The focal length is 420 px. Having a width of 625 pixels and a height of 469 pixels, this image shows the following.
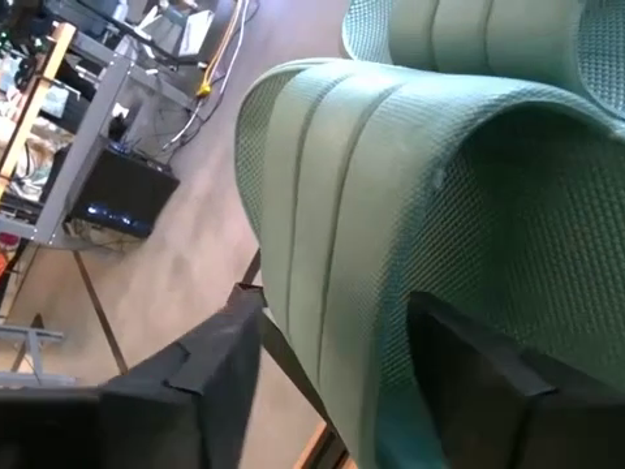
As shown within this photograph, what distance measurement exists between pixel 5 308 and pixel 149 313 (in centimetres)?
303.7

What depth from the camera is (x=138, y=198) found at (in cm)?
250.0

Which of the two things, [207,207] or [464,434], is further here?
[207,207]

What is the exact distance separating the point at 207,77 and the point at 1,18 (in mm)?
1271

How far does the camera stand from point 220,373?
6.5cm

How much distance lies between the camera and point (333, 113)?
117 millimetres

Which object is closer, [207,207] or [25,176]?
[207,207]

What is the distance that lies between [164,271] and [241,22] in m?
1.64

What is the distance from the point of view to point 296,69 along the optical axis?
0.492ft

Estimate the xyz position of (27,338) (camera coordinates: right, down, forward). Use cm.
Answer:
(-209.0, 76.1, 299.7)

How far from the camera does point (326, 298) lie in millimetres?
110

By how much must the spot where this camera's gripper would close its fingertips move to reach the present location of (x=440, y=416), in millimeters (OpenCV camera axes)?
(20, 17, -23)

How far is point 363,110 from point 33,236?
293.2 cm

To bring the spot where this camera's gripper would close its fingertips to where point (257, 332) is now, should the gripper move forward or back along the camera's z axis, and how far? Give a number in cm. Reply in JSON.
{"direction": "back", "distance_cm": 2.5}

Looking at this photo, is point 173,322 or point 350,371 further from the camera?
point 173,322

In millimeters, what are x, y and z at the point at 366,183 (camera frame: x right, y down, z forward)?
(13, -12, 100)

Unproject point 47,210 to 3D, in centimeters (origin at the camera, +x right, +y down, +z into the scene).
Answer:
(-159.4, -14.5, 246.9)

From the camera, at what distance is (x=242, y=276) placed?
1.88m

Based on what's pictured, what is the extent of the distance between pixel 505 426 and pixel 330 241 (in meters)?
0.06

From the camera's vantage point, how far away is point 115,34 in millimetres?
2795

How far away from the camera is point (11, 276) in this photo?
432.8cm

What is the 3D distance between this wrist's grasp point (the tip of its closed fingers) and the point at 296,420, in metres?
1.52

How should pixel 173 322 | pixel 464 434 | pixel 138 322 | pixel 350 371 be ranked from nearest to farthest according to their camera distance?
1. pixel 464 434
2. pixel 350 371
3. pixel 173 322
4. pixel 138 322

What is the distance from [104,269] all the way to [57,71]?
4.282ft

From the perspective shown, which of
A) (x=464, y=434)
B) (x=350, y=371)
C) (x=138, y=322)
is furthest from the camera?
(x=138, y=322)

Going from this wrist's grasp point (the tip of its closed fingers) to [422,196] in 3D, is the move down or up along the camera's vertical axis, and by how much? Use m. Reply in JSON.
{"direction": "up", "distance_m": 0.028}

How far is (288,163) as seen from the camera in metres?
0.13
